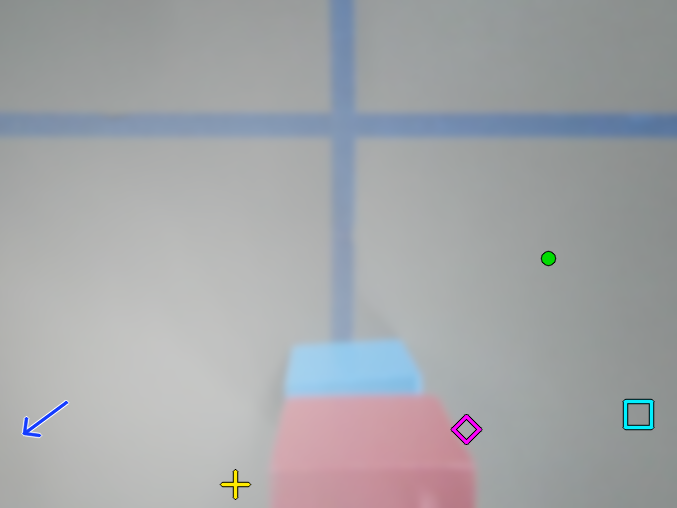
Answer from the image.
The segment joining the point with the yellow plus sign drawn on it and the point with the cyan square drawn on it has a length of 18.9 cm.
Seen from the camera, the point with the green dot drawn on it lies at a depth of 23.7 cm.
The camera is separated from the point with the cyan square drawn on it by 24.6 cm.
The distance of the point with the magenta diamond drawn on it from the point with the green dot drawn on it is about 8.6 cm.
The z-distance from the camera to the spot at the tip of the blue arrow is 23.6 cm.
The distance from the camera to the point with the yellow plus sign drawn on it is 24.3 cm.
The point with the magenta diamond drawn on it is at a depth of 24.4 cm.
